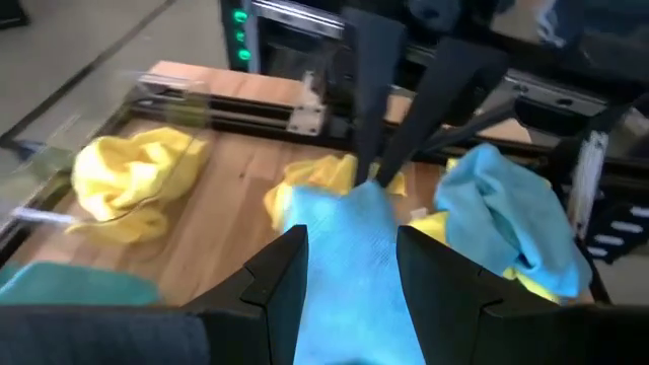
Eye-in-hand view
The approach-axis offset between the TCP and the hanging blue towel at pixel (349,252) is 0.011 meters.
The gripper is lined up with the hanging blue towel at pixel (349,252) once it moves 0.002 meters to the left and 0.010 meters down.
